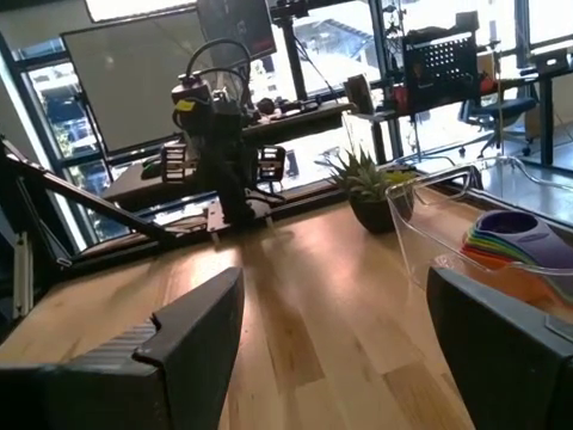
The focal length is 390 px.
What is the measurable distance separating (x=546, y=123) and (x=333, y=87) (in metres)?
1.795

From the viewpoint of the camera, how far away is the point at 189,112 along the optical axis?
0.592 metres

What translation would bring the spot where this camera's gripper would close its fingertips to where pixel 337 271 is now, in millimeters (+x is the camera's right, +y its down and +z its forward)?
(53, 57, 407)

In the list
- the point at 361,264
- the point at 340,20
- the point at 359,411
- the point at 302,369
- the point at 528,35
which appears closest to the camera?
the point at 359,411

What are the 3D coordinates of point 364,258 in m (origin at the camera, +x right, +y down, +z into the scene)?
(0.109, 0.060, 0.533)

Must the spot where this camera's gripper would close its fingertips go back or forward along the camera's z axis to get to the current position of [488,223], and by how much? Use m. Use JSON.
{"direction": "forward", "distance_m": 0.268}

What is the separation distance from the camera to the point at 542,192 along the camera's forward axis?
2.534 meters

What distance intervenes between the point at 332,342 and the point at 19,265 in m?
0.568

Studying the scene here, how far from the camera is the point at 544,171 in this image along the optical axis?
9.624 feet

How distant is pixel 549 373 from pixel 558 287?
0.282 m

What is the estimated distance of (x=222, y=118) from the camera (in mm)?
570

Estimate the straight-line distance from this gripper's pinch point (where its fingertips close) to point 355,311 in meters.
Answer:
0.333

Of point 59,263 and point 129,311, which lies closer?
point 129,311

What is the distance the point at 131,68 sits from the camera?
289.3 centimetres

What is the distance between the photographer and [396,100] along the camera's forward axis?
2.493m

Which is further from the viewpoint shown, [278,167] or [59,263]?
[59,263]

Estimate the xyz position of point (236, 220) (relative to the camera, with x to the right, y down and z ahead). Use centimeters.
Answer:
(-9.4, 1.0, 75.3)

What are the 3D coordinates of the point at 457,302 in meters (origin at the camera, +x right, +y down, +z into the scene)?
(0.040, 0.020, 0.087)

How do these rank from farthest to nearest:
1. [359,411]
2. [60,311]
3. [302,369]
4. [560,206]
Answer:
[560,206]
[60,311]
[302,369]
[359,411]

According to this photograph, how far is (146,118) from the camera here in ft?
9.906

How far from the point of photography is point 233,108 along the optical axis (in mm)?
571

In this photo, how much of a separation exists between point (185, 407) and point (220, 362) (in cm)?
1.8

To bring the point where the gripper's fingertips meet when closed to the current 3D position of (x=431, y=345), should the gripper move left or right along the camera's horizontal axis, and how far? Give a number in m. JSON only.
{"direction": "right", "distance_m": 0.117}

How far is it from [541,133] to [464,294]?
3.757 meters

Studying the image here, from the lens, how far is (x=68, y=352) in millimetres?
486

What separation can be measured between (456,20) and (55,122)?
10.428ft

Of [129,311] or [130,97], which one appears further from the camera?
[130,97]
